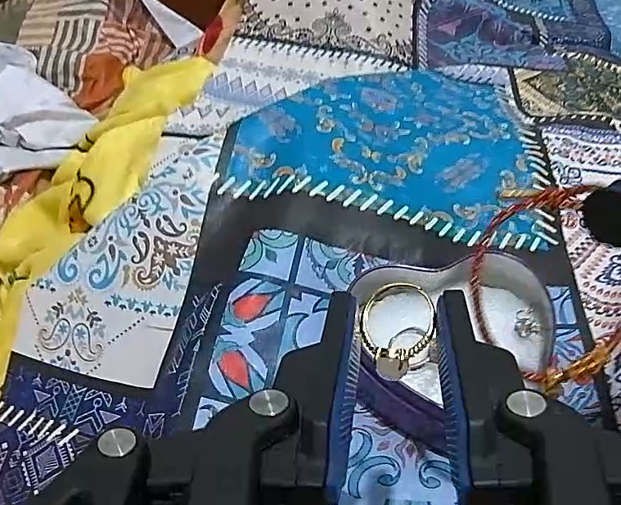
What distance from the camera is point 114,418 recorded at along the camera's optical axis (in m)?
0.242

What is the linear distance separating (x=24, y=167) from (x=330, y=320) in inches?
21.34

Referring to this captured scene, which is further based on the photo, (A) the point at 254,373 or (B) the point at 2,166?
(B) the point at 2,166

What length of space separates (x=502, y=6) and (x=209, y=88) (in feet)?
1.627

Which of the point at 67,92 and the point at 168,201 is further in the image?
the point at 67,92

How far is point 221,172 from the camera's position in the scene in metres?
0.306

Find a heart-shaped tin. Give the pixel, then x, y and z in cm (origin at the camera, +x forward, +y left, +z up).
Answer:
(514, 299), at (23.6, -10.0, -2.6)

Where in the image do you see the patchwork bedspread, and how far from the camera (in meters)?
(399, 144), 0.346 meters

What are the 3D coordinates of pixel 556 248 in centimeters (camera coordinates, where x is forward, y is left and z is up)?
(29.4, -15.6, 0.0)

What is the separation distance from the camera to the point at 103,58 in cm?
79.6

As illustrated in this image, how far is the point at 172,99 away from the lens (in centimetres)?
48.5

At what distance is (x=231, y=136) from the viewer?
0.317 m

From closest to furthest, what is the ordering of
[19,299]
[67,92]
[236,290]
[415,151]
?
1. [236,290]
2. [19,299]
3. [415,151]
4. [67,92]

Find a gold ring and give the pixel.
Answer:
[371,335]

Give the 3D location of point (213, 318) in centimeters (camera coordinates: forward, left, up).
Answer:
(24.9, 4.9, -3.4)

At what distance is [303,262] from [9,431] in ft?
0.685

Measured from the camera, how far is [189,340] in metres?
0.249

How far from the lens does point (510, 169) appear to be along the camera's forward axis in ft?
1.085

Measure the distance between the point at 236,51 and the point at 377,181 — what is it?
33.8 centimetres

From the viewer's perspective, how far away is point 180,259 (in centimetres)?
28.9
